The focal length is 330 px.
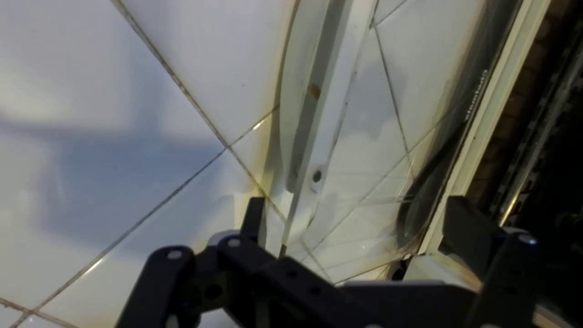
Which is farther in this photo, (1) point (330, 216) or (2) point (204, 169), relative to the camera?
(1) point (330, 216)

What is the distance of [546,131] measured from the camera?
30.1 centimetres

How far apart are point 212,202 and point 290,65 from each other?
0.268 feet

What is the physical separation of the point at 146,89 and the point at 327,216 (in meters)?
0.146

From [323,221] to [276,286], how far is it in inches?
5.88

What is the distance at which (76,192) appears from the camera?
0.443ft

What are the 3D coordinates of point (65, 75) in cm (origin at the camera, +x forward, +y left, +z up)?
(11.8, 8.1, 3.2)

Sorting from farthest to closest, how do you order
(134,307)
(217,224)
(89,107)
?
(217,224) > (89,107) > (134,307)

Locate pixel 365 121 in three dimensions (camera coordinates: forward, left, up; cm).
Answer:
(22.0, -4.8, 2.9)

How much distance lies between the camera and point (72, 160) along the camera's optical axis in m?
0.130

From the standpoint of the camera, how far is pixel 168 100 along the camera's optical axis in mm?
142

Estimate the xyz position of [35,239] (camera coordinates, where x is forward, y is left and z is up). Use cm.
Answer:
(13.3, 10.3, -2.9)

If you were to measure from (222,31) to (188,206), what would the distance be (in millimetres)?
84

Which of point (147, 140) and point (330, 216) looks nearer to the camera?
point (147, 140)

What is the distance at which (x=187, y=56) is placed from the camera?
0.139 meters

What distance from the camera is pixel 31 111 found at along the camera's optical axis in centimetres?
11.7

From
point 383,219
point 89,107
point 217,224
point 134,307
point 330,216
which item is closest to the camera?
point 134,307

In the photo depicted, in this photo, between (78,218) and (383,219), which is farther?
(383,219)

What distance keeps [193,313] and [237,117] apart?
0.090 meters

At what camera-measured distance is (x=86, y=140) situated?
130 mm

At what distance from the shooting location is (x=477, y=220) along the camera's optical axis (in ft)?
0.434

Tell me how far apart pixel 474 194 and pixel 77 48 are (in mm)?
333

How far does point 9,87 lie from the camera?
11.1 centimetres
